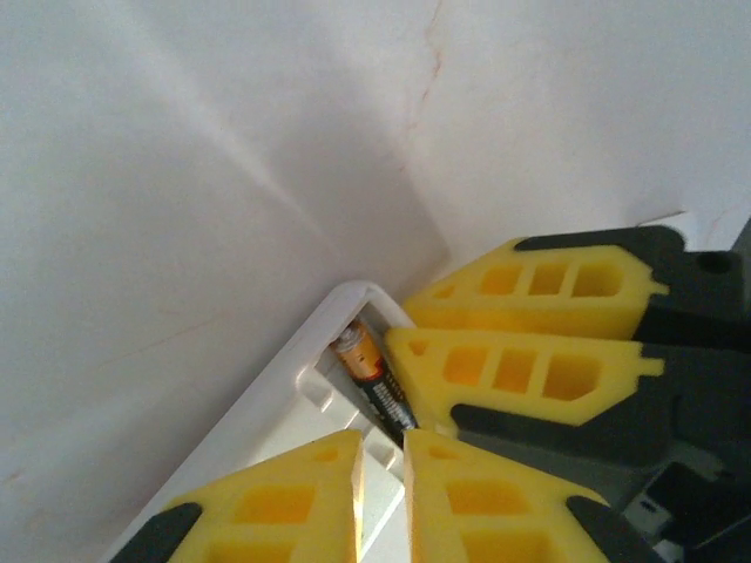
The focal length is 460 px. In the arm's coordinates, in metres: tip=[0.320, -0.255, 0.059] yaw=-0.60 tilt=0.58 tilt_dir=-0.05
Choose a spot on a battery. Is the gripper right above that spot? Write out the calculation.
Battery: at (356, 348)
Where the gripper would land: (339, 411)
Error right in the picture ≈ 0.005 m
Error up in the picture ≈ 0.016 m
Picture right, in the arm's axes = (cos(yaw), sin(yaw)) = (cos(-0.60), sin(-0.60)) = (0.825, -0.565)
Picture up, in the arm's axes = (-sin(yaw), cos(yaw)) = (0.565, 0.825)
Move = error right * picture right + error up * picture up = 0.005 * (0.825, -0.565) + 0.016 * (0.565, 0.825) = (0.013, 0.010) m
Goal = tip + move = (0.320, -0.255) + (0.013, 0.010) = (0.333, -0.245) m
Distance to move = sqrt(0.013^2 + 0.010^2) = 0.016 m
Lined up (within 0.02 m)? 0.016 < 0.02, so yes
